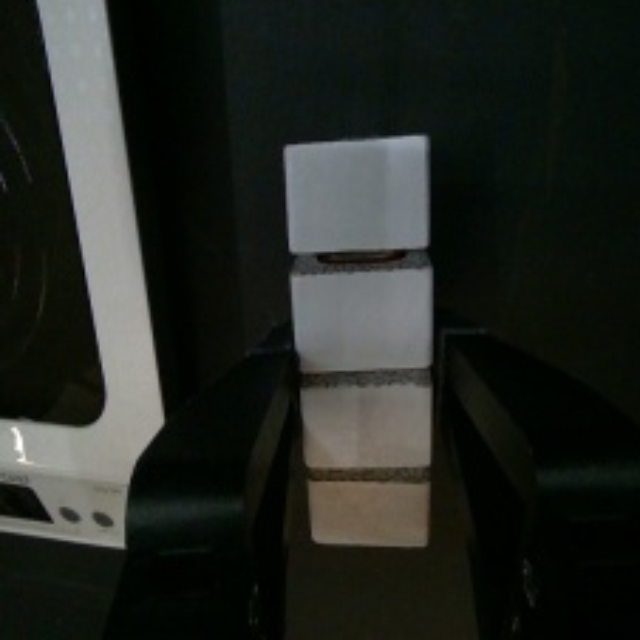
[INFO] physical length of the sushi roll: 34 millimetres
[INFO] depth of the sushi roll: 109 millimetres
